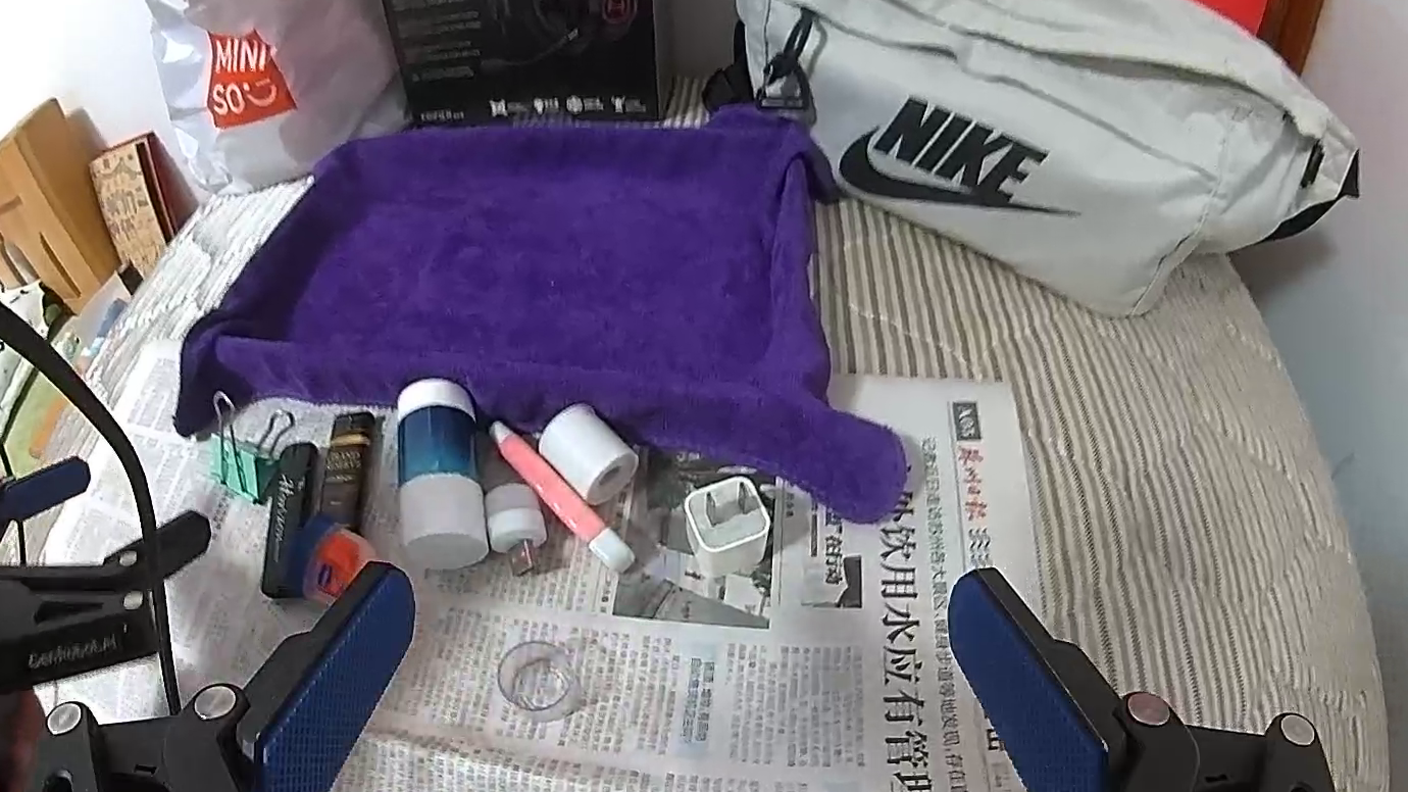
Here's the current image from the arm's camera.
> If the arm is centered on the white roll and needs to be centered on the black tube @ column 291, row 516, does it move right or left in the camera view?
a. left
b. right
a
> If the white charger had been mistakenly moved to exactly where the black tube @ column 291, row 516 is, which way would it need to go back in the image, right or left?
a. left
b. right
b
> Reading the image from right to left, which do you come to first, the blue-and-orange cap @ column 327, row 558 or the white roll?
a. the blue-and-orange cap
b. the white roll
b
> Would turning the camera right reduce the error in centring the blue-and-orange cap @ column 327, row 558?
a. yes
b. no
b
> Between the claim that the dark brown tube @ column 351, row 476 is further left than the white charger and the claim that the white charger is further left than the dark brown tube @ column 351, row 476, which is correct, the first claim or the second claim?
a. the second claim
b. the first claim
b
